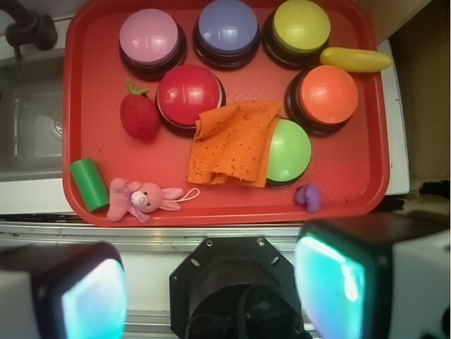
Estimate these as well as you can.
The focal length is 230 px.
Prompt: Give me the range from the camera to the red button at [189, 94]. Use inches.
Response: Roughly 10.0 inches.

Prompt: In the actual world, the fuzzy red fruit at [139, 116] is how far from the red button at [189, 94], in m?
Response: Somewhere around 0.059 meters.

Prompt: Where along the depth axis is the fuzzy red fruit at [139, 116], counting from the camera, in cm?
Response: I'd say 24.6 centimeters.

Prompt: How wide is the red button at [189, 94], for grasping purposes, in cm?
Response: Close to 7.4 centimeters.

